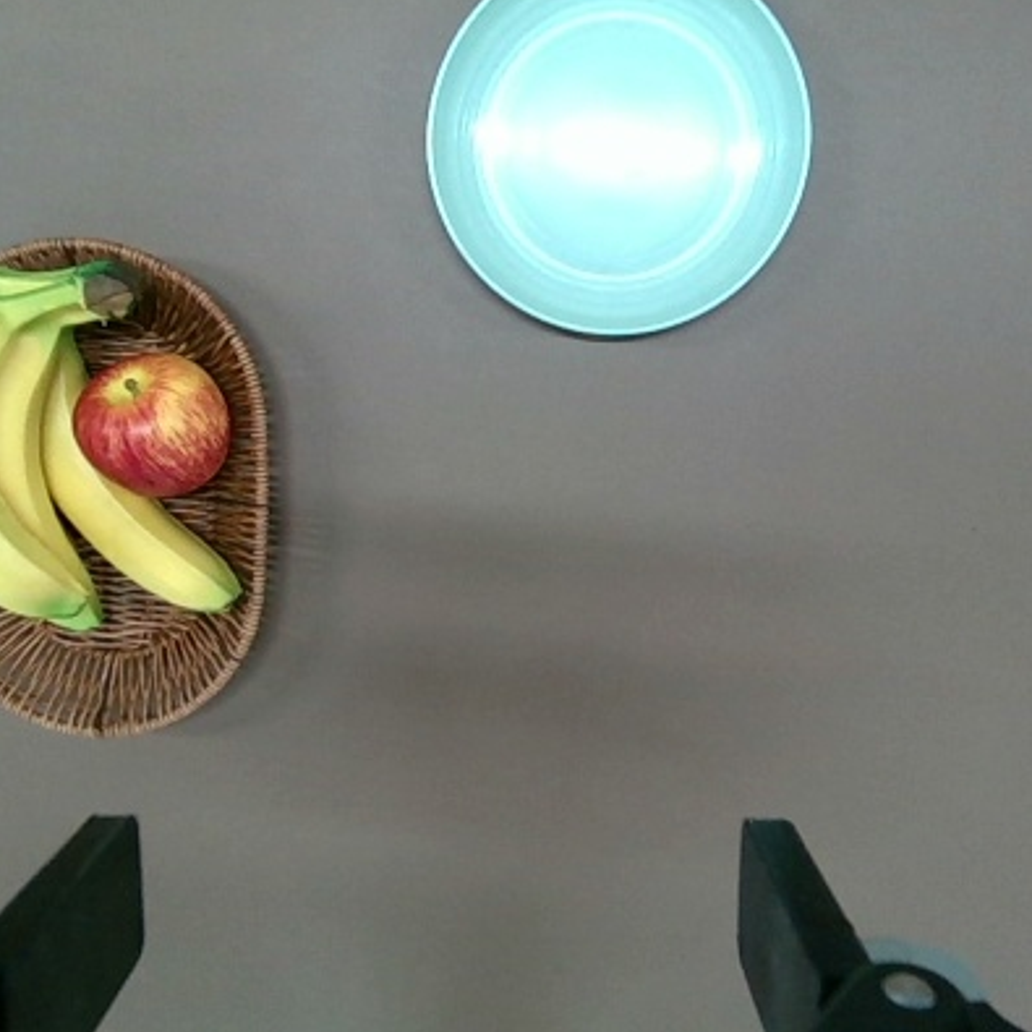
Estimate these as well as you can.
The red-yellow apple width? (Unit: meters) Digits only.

0.077

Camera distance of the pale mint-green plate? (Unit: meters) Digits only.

0.536

